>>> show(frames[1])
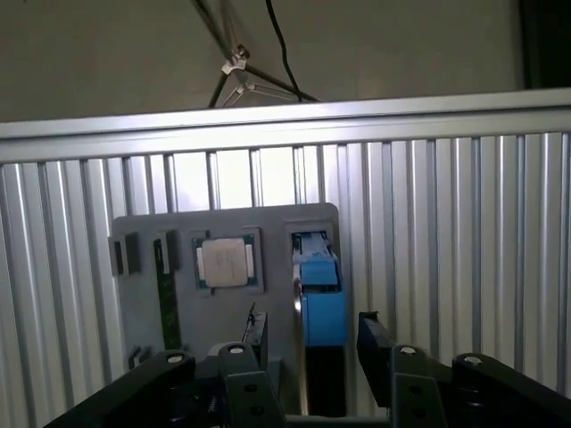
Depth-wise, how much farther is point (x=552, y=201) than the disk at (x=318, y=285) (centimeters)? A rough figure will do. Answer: approximately 15 centimetres
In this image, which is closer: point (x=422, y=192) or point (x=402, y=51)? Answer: point (x=422, y=192)
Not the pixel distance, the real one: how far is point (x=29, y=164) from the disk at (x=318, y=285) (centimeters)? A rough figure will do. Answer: approximately 30 centimetres
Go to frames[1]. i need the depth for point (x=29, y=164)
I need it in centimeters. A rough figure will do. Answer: approximately 32 centimetres
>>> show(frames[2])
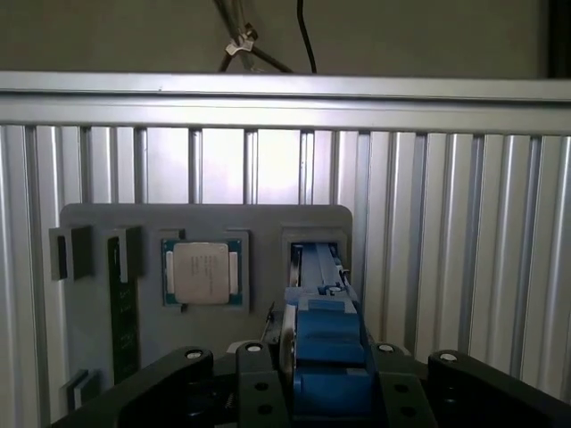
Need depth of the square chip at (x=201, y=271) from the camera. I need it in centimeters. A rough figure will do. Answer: approximately 24 centimetres
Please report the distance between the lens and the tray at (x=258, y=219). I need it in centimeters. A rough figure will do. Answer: approximately 25 centimetres
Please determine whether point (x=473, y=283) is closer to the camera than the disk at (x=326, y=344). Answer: no
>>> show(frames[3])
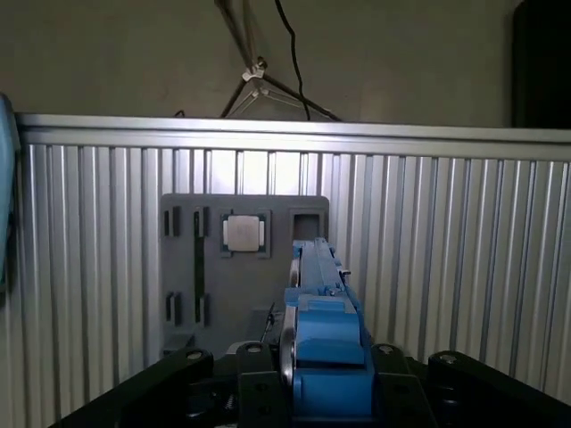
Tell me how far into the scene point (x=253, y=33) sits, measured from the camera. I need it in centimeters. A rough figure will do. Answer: approximately 120 centimetres
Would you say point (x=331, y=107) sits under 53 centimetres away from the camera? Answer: no
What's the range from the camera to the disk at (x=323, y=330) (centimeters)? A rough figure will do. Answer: approximately 11 centimetres
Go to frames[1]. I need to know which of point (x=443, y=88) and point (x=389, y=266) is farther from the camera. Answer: point (x=443, y=88)
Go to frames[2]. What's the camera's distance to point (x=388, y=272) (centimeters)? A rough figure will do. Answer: approximately 26 centimetres
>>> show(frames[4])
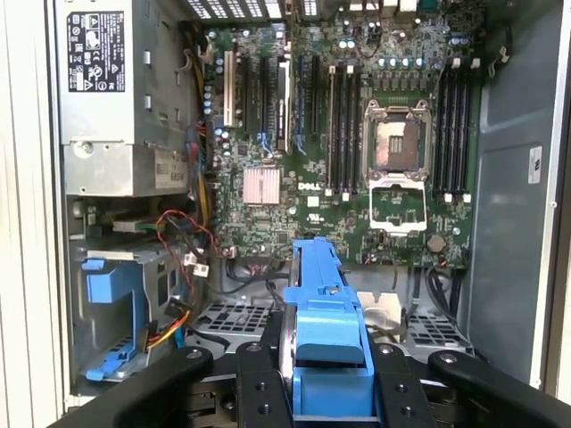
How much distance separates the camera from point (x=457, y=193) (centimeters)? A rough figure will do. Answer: approximately 41 centimetres
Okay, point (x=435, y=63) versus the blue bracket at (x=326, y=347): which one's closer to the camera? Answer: the blue bracket at (x=326, y=347)
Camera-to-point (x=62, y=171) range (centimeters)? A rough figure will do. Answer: approximately 31 centimetres
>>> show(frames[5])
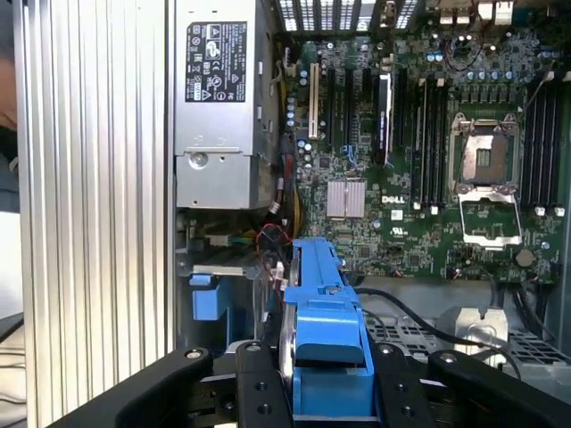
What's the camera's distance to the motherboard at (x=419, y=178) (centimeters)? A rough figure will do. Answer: approximately 42 centimetres
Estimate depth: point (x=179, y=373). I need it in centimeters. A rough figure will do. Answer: approximately 10 centimetres
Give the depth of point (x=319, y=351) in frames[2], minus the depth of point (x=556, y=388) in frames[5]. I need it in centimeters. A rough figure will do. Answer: -23 centimetres
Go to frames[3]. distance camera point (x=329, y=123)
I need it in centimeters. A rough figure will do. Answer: approximately 43 centimetres
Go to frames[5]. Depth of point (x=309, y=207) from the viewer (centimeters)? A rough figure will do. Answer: approximately 44 centimetres
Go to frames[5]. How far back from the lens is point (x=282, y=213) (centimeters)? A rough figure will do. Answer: approximately 42 centimetres
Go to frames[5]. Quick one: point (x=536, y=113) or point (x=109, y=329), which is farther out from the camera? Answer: point (x=109, y=329)
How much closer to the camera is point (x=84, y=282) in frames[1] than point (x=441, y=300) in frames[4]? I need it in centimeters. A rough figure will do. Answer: 11 centimetres
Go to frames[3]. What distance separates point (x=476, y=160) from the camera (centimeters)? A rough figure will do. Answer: approximately 43 centimetres
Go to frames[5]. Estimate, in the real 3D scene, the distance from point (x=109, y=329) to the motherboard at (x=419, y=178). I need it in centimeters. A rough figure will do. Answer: approximately 46 centimetres
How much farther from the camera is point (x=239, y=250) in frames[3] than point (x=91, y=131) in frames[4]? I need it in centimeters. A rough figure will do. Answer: 12 centimetres
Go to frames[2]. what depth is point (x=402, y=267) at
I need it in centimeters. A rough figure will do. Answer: approximately 26 centimetres
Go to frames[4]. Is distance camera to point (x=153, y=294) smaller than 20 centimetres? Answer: no
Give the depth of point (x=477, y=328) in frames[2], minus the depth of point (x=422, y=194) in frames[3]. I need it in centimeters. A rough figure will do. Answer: -18 centimetres
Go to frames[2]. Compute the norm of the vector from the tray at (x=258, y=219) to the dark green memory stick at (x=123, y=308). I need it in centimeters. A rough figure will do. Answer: approximately 11 centimetres
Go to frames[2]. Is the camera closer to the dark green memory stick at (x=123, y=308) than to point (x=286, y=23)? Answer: yes
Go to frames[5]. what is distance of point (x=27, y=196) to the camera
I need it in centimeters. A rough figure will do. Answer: approximately 50 centimetres
